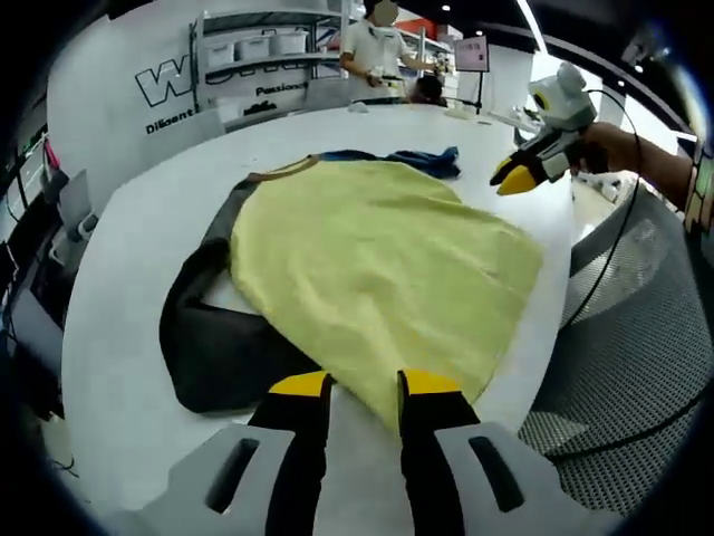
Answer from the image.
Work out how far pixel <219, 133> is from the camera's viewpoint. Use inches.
34.3
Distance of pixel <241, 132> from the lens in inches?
29.8
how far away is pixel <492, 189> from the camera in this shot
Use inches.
13.7
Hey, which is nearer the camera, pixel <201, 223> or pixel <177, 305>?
pixel <177, 305>
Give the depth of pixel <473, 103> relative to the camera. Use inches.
62.9
